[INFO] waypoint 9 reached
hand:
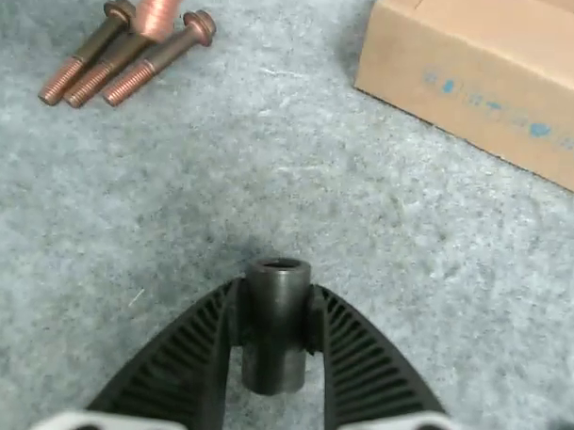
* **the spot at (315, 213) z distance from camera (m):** 0.193
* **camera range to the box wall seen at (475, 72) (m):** 0.185
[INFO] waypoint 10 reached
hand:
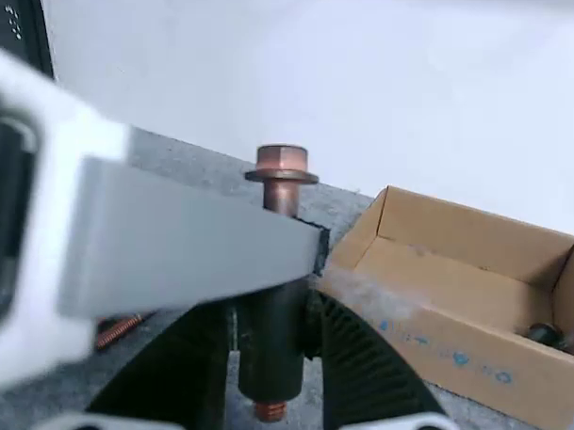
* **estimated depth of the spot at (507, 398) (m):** 0.225
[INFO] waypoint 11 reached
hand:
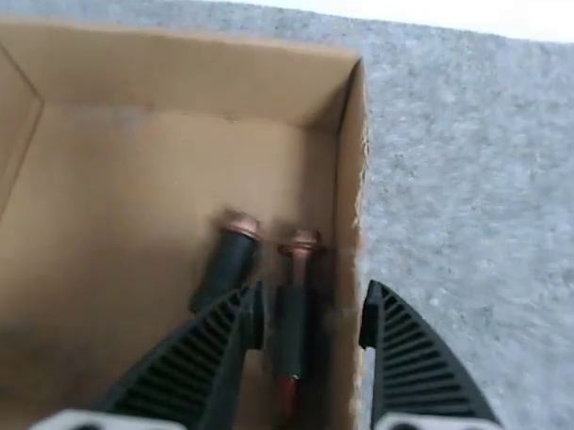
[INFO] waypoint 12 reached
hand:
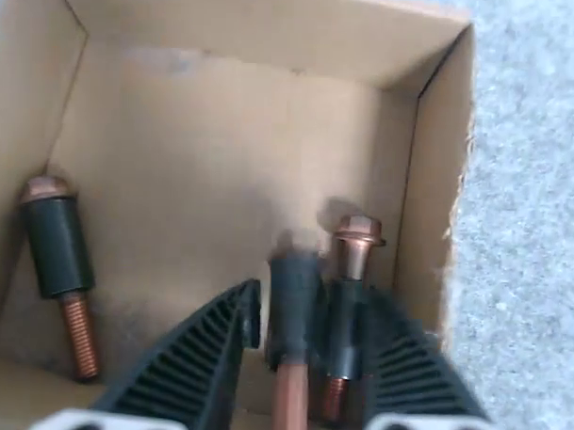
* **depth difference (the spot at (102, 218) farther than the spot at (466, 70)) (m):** 0.034
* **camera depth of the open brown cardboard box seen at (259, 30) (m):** 0.170
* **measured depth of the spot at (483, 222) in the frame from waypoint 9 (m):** 0.194
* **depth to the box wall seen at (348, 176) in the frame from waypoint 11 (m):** 0.177
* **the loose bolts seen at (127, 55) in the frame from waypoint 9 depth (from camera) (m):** 0.231
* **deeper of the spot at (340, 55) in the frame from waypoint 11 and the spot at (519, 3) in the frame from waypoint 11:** spot at (519, 3) in the frame from waypoint 11
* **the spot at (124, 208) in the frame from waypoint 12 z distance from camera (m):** 0.178
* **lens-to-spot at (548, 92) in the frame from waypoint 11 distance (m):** 0.232
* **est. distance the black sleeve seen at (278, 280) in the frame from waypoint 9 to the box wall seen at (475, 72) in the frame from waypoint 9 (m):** 0.135
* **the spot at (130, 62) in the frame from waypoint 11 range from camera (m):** 0.191
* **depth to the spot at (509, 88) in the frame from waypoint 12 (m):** 0.194
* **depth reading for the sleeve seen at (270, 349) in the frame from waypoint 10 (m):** 0.114
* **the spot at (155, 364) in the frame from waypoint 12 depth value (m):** 0.089
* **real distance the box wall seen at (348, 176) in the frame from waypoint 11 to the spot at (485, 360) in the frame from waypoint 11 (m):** 0.096
